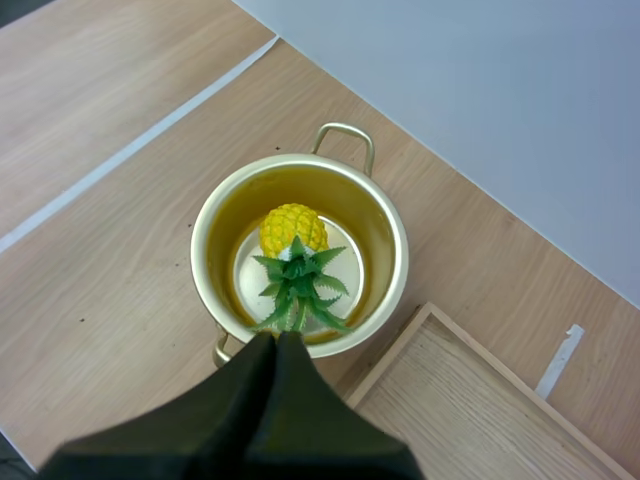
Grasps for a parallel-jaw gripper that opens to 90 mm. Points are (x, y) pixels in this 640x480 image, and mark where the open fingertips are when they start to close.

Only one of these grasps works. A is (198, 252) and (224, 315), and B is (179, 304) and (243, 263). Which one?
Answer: B

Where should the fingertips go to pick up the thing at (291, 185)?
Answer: [[262, 285], [346, 255]]

